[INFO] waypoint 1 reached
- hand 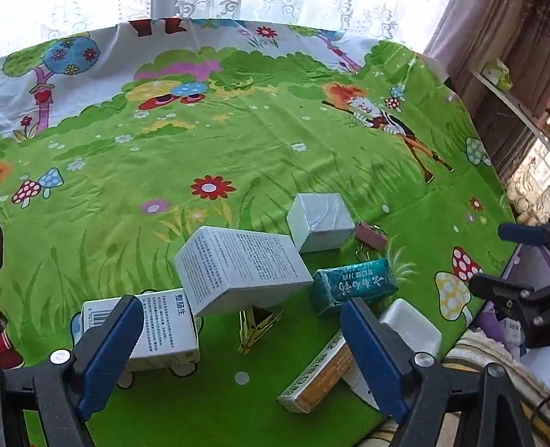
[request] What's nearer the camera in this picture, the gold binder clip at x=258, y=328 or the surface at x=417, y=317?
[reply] the gold binder clip at x=258, y=328
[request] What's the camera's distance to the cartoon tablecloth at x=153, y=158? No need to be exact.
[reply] roughly 27 cm
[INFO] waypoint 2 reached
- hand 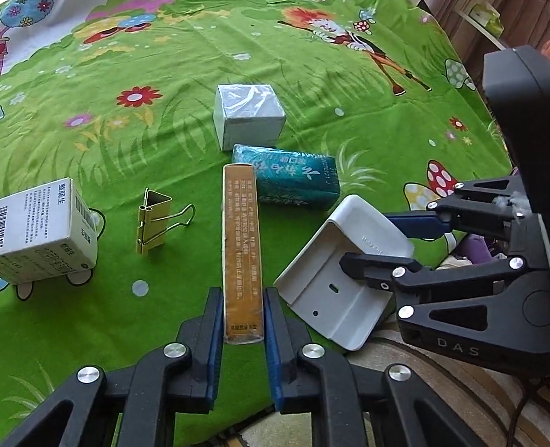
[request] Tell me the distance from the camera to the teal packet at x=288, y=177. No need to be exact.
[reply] roughly 17 cm
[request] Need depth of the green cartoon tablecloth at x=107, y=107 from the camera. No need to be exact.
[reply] roughly 21 cm
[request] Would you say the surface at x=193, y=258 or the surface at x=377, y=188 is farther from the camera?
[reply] the surface at x=377, y=188
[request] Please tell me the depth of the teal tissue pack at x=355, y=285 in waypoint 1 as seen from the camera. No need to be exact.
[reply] roughly 21 cm
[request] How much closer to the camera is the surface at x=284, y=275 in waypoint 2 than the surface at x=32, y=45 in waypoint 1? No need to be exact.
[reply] 14 cm
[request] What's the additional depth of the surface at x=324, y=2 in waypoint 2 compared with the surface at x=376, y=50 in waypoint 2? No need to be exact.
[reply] roughly 6 cm
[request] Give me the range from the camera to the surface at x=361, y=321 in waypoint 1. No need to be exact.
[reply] roughly 10 cm
